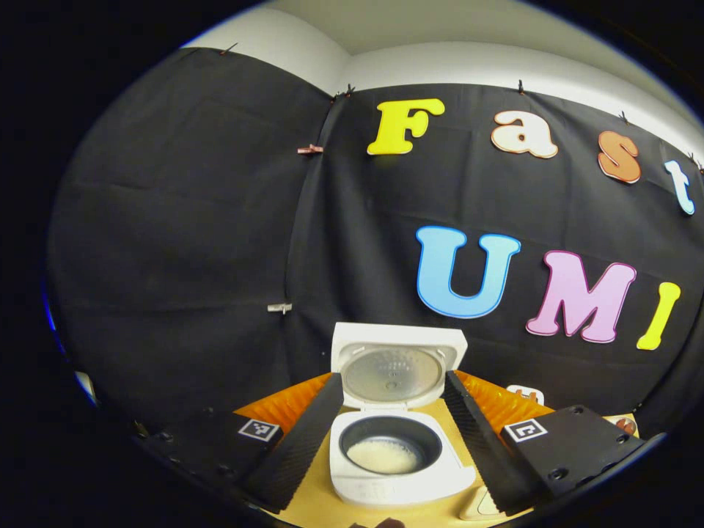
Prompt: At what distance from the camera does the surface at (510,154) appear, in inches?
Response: Roughly 21.7 inches from the viewpoint.

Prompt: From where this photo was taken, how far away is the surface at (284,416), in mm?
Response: The depth is 92 millimeters.

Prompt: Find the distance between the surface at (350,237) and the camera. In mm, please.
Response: Estimated at 842 millimeters.

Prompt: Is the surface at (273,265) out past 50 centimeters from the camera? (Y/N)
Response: Y

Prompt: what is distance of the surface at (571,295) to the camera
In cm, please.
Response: The surface at (571,295) sits about 44.9 centimeters away.

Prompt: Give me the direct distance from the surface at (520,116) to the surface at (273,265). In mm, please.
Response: Best guess: 1135 millimeters.

